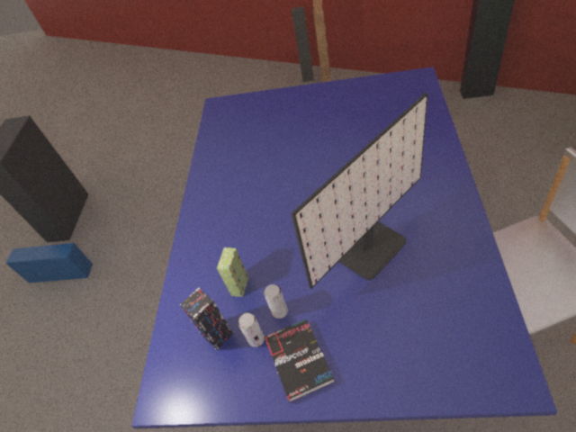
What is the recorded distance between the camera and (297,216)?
110.5 centimetres

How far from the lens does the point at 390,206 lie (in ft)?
4.90

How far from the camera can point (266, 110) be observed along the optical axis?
217.9 cm

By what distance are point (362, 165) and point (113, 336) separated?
1849mm

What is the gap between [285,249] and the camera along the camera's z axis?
5.293ft

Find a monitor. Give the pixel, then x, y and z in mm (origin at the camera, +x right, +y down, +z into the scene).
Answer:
(363,202), at (226, -42, 1331)

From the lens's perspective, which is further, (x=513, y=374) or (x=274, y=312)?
(x=274, y=312)

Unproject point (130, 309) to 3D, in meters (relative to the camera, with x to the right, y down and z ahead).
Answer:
(-0.894, 0.530, 2.515)

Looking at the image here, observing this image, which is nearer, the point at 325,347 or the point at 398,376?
the point at 398,376

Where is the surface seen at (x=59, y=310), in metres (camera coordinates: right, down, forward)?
(-1.337, 0.557, 2.591)

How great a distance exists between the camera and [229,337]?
1.42 meters

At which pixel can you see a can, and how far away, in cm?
[275, 301], 135.1 cm

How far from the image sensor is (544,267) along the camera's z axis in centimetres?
175.4

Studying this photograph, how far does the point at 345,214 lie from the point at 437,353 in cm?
48.4

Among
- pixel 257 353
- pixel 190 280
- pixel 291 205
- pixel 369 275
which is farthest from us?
pixel 291 205

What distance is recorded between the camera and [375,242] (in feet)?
5.10

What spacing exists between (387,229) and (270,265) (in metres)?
0.44

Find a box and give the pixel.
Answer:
(207,318)

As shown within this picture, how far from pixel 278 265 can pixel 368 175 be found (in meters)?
0.49

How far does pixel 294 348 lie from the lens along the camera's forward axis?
133.9 centimetres
